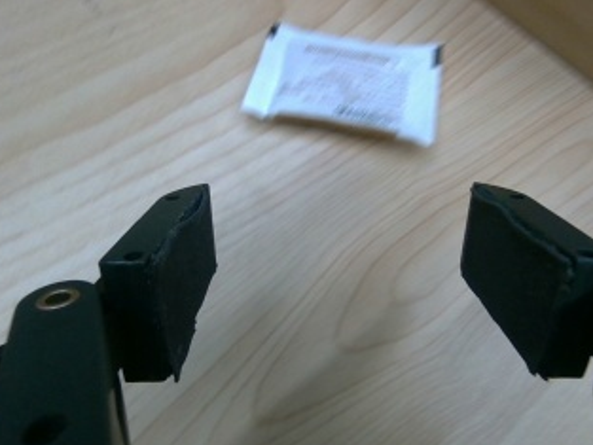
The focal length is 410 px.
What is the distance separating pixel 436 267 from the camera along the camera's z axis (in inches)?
5.09

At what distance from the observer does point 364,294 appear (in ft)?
0.411

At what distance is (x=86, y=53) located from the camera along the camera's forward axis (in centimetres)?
15.9

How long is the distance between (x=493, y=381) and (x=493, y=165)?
2.93 inches

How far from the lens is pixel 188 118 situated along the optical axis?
14.9 cm

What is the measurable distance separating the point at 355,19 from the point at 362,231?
9.7 centimetres

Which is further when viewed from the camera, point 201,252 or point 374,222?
point 374,222

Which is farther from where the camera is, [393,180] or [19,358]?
[393,180]

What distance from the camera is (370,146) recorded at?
0.147 metres

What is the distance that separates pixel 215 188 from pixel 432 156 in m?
0.078

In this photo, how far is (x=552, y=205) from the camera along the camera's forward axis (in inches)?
5.51

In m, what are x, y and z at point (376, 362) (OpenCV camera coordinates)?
(0.023, 0.040, 0.117)

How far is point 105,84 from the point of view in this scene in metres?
0.153

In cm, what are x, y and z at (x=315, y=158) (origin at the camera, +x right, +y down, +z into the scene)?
(0.7, -2.3, 14.4)

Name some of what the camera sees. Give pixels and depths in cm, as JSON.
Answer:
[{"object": "table", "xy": [53, 110], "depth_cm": 14.8}, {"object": "white sachet", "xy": [341, 86], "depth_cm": 14.7}]

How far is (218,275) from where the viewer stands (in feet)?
0.414

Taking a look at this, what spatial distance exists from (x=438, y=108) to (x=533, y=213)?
0.277 feet
